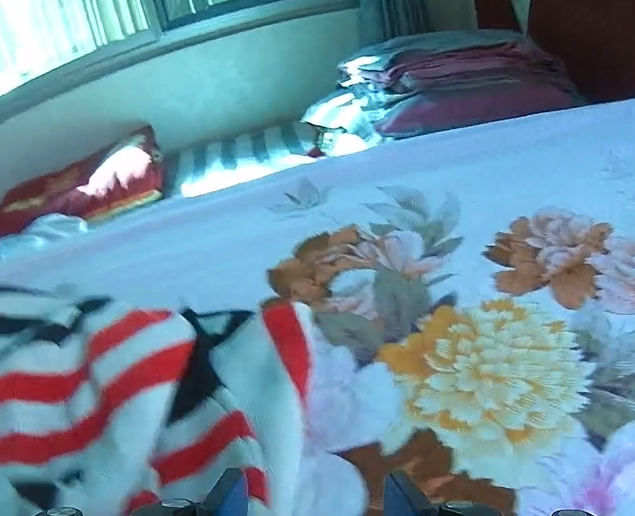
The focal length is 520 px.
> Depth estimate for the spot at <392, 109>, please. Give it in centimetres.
97.0
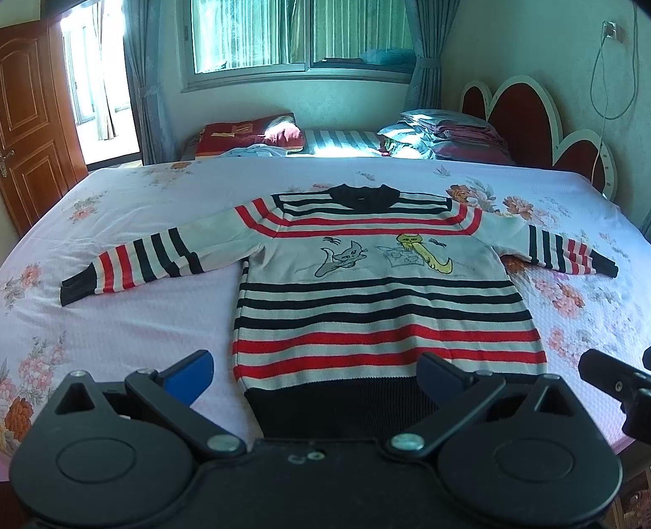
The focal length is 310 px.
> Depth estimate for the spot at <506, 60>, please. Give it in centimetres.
143.5
